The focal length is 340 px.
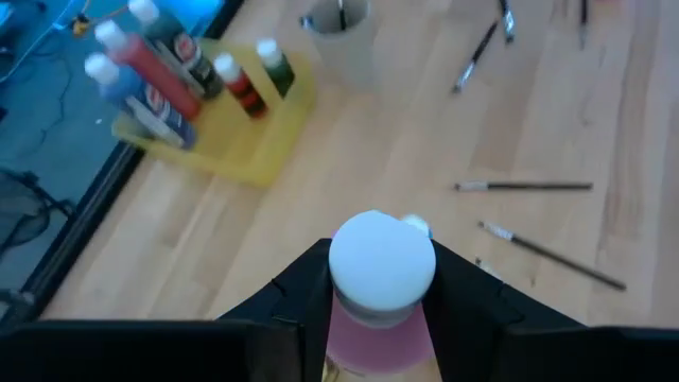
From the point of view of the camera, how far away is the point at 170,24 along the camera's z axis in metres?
0.449

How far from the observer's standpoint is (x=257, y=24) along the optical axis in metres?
0.612

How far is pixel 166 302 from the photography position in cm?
43.0

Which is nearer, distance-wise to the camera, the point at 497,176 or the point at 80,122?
the point at 497,176

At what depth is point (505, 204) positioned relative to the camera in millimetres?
380

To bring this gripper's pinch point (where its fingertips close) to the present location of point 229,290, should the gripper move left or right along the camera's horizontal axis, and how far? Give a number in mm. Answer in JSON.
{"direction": "left", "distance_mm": 148}

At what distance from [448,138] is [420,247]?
36.7cm

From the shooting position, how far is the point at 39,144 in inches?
78.28

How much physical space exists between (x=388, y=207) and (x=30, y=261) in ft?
6.326

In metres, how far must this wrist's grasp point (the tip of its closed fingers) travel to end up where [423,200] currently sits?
0.308

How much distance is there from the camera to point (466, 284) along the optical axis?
7.4cm

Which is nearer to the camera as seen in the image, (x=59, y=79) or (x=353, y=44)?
(x=353, y=44)

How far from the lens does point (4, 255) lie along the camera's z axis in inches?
64.12

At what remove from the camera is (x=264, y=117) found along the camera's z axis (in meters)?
0.516

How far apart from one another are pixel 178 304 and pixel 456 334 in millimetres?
430

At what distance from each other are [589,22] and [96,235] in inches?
29.51

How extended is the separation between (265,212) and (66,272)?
308 millimetres

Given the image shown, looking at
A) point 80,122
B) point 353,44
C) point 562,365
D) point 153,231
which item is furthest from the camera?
point 80,122

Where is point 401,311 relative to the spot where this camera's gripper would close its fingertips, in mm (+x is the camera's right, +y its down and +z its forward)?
(4, 9, -26)

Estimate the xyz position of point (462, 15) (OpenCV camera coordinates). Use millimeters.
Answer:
(178, -267, 508)

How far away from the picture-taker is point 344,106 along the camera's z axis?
0.490 m

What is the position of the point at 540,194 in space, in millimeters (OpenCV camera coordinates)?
(218, 0, 375)

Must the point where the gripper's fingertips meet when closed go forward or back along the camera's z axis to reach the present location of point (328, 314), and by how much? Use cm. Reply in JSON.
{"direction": "back", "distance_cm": 2.1}

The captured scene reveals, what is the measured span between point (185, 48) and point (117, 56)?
3.36 inches

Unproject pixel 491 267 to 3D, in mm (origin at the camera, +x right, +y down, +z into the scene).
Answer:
(156, 77, 357)

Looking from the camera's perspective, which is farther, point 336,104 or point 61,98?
point 61,98

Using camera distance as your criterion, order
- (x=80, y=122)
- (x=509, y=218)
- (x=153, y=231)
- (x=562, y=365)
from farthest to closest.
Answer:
(x=80, y=122) → (x=153, y=231) → (x=509, y=218) → (x=562, y=365)
